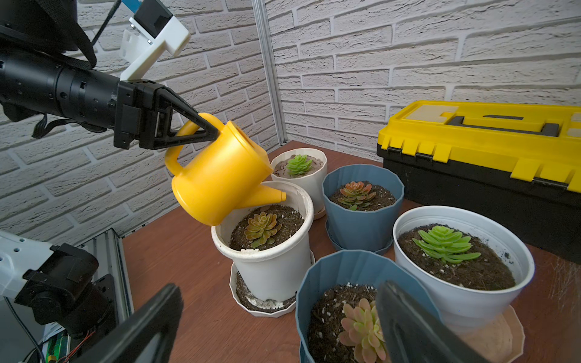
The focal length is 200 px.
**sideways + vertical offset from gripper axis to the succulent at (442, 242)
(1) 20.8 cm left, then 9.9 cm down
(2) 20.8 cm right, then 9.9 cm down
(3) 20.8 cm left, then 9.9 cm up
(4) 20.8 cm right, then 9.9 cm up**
(2) 20.8 cm right, then 9.9 cm down

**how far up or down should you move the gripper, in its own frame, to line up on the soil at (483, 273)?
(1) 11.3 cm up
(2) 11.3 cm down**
(2) 11.3 cm down

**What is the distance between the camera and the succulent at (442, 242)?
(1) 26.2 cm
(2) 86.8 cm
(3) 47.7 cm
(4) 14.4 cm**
(1) 26.2 cm

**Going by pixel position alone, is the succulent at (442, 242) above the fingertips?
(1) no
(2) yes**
(2) yes

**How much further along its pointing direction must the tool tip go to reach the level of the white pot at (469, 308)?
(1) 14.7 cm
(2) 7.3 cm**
(2) 7.3 cm

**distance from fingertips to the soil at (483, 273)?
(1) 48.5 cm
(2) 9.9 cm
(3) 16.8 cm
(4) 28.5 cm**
(4) 28.5 cm

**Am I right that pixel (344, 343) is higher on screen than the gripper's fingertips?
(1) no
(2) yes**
(1) no

